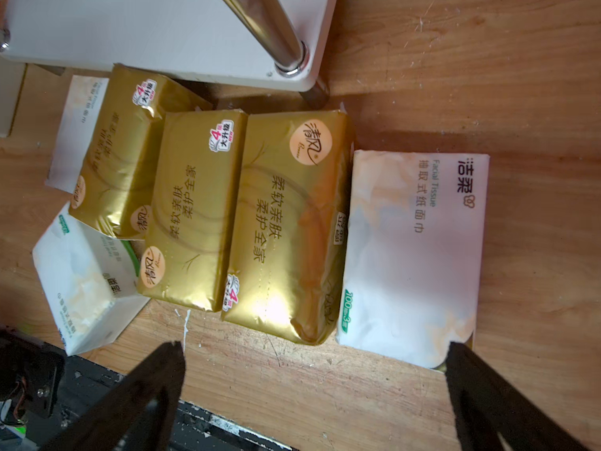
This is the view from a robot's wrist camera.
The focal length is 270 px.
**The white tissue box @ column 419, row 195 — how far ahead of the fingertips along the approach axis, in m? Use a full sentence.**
Ignoring sideways offset, the white tissue box @ column 419, row 195 is ahead of the fingertips along the gripper's axis by 0.100 meters.

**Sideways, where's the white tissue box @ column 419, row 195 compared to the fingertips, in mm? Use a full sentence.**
The horizontal offset in the image from the tool tip to the white tissue box @ column 419, row 195 is 66 millimeters to the right.

